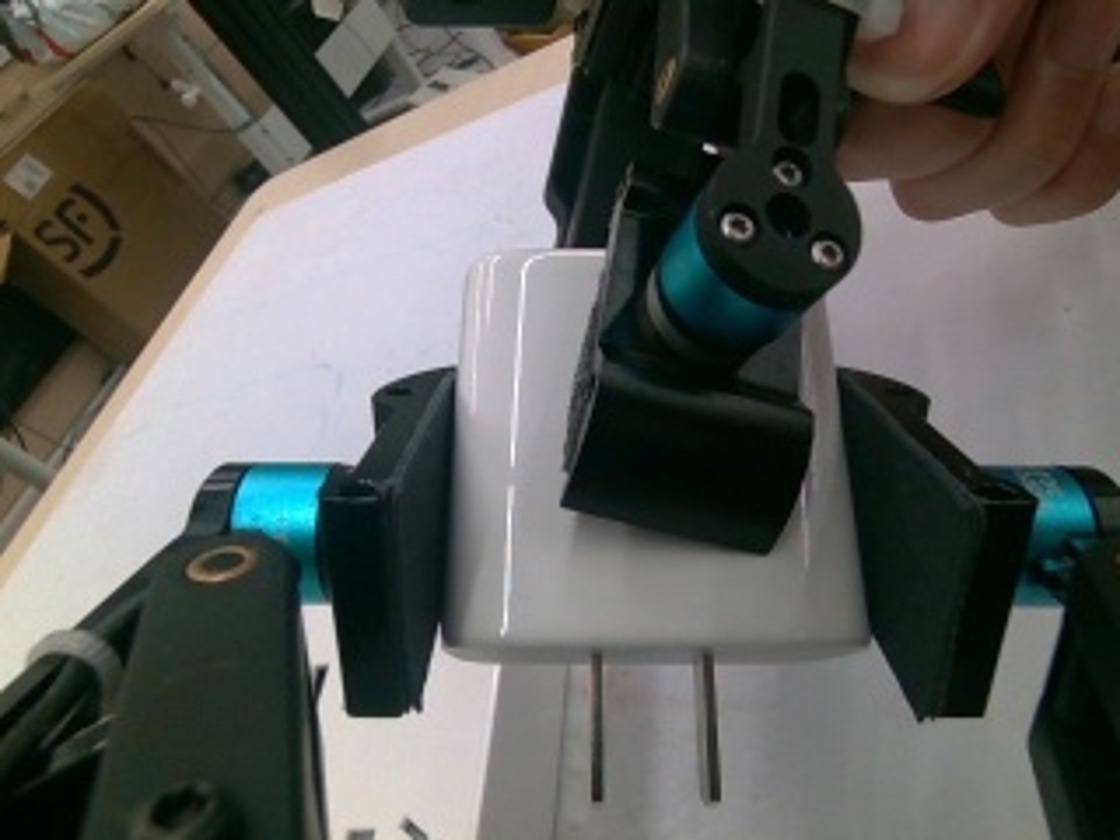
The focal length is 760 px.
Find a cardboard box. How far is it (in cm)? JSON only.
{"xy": [117, 229], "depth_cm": 223.5}
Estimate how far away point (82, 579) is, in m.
0.352
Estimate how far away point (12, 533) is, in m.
1.991
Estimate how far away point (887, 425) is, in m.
0.083
